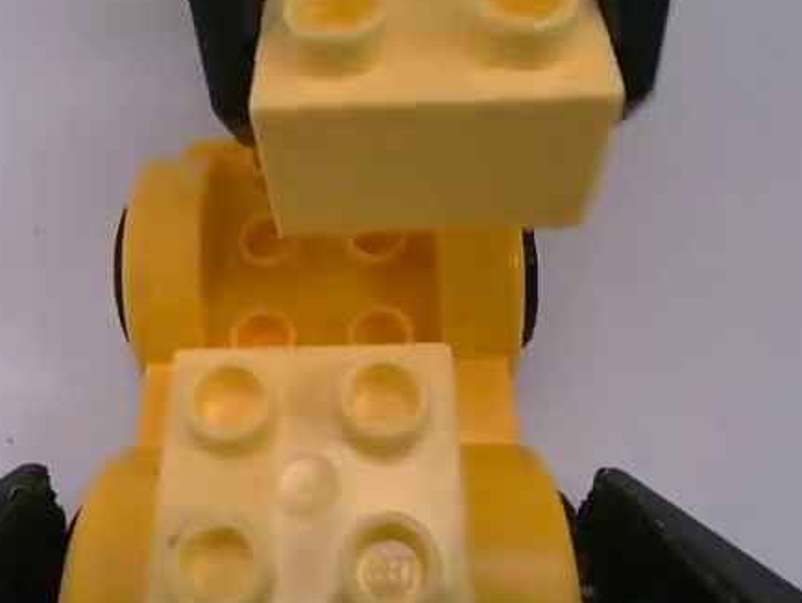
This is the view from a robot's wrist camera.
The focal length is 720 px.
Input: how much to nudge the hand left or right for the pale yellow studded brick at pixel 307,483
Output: Left 0.001 m
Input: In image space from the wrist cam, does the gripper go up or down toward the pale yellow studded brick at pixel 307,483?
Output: Up
